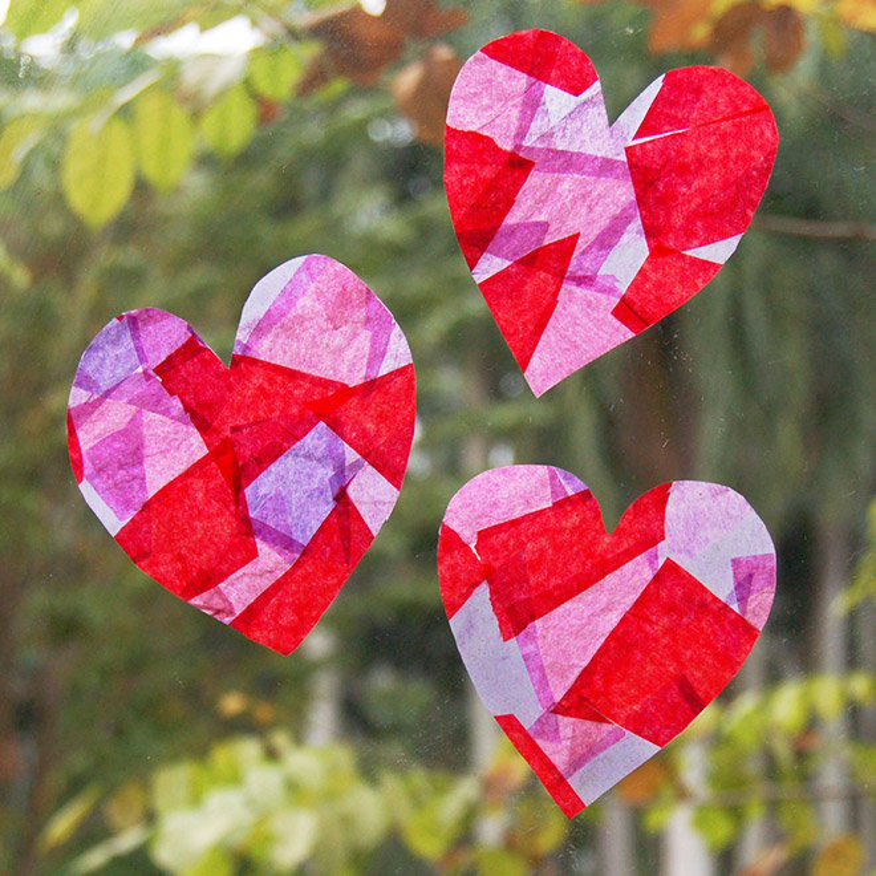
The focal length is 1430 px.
the point at (303, 627) → the point at (126, 651) length (centimeters) = 11.7
the green leaf located at (98, 170) observed depth (centimeters) = 71.9
the point at (426, 455) distance from the point at (110, 299) (centimeters) = 18.3
distance camera to the point at (303, 627) (centimeters) = 66.9
the point at (110, 299) range from camera (centimeters) = 71.7
sensor-to-point at (426, 455) distance (centimeters) = 67.0
the point at (126, 651) z-depth (centimeters) = 73.2
